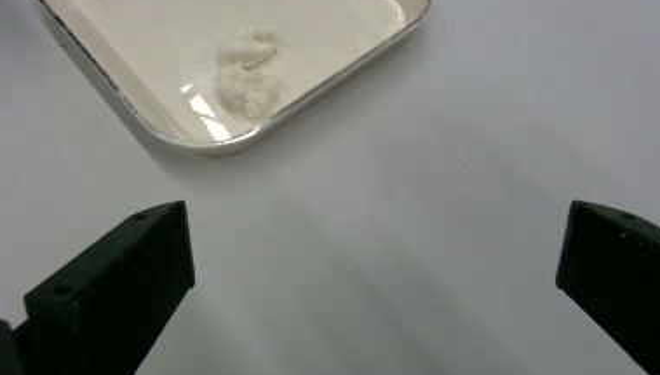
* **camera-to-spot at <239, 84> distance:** 15.5 cm
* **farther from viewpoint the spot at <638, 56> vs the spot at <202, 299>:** The spot at <638, 56>
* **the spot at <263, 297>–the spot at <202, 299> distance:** 2.1 cm
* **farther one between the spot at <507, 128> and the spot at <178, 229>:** The spot at <507, 128>
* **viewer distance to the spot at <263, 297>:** 13.3 cm
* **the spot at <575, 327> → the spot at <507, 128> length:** 8.7 cm
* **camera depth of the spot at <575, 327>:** 13.5 cm
